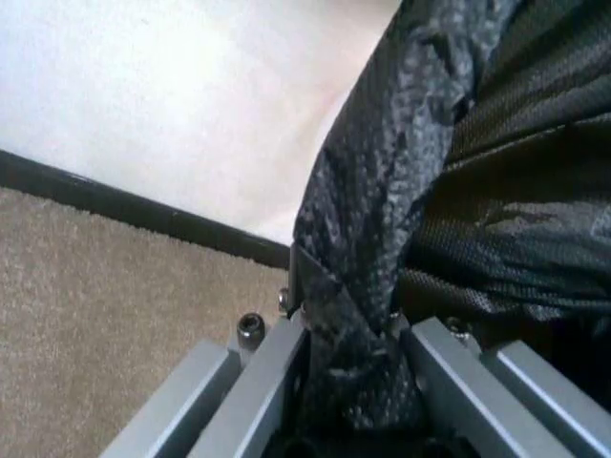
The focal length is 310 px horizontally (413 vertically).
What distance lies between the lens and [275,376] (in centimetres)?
7.4

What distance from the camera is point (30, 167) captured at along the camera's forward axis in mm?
373

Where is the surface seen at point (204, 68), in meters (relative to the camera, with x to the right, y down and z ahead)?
(-0.099, -0.122, 0.307)

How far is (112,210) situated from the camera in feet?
1.443

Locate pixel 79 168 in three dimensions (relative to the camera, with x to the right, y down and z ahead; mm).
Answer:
(-285, -59, 388)

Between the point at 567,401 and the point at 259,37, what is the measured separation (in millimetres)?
294

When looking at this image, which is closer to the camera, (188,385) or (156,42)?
(188,385)

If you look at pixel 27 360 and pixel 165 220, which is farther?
pixel 165 220

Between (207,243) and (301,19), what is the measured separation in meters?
0.334

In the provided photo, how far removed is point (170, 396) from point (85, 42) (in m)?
0.312

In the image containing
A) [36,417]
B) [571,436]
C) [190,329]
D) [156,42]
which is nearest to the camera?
[571,436]

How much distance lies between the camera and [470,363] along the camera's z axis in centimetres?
7.6

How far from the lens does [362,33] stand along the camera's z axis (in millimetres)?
293

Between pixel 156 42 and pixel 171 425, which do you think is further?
pixel 156 42

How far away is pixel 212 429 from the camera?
6.3 cm

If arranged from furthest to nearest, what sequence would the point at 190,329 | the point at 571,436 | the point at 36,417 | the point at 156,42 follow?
the point at 190,329 > the point at 36,417 > the point at 156,42 > the point at 571,436

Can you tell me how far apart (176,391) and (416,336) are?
0.204ft

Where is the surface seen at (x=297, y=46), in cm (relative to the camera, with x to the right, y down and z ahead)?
(-0.6, -13.4, 29.7)

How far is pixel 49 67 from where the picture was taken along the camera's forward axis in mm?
291

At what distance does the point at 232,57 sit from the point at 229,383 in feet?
0.904

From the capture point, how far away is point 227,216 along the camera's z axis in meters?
0.487

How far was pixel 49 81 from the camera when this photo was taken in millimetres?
301

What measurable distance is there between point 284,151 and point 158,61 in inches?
6.26
